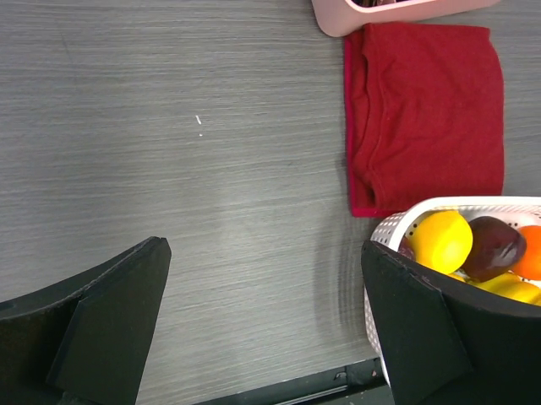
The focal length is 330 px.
Q: Determine the axial distance between the fingertips and the lemon at (442,240).
(A) 28 cm
(B) 58 cm
(C) 14 cm
A: (C)
Q: Determine the axial distance between the fingertips and the orange at (528,266).
(A) 58 cm
(B) 6 cm
(C) 13 cm
(D) 27 cm
A: (C)
Q: Determine the axial distance between the fingertips and the large plum at (499,246).
(A) 24 cm
(B) 77 cm
(C) 43 cm
(D) 13 cm
A: (D)
Q: gripper has to go left to reach the large plum at (499,246)?
(A) No
(B) Yes
A: (A)
Q: The orange at (528,266) is on the left or the right of the end effector?
(A) right
(B) left
A: (A)
Q: In this wrist-cam shot, is the lemon at (442,240) right of the fingers?
(A) No
(B) Yes
A: (B)
